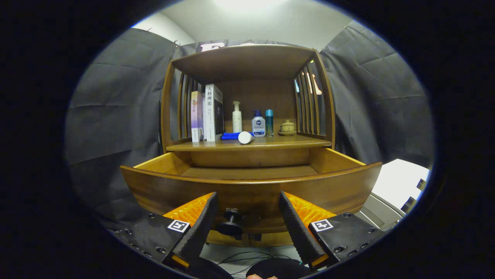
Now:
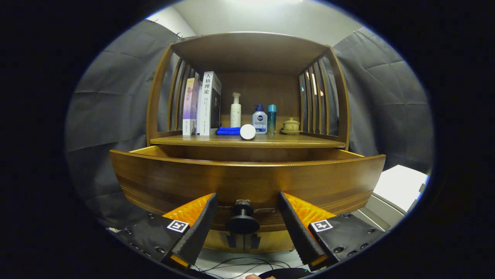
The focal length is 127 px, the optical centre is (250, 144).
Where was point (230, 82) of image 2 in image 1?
[230, 90]
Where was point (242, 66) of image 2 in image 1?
[239, 75]
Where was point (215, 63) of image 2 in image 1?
[215, 74]
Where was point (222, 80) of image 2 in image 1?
[223, 89]
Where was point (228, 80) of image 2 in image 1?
[228, 88]
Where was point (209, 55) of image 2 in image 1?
[208, 69]
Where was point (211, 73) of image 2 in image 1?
[211, 86]
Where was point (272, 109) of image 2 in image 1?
[269, 114]
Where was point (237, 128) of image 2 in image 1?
[238, 134]
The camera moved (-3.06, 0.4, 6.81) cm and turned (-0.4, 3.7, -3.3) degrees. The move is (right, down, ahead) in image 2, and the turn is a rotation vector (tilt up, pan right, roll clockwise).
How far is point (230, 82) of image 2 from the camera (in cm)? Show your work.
Match in image 1: (230, 90)
Lens distortion: too large to triangulate
Depth ≈ 56.4 cm
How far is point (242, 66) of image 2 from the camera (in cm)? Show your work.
Match in image 1: (239, 75)
Lens distortion: too large to triangulate
Depth ≈ 49.3 cm
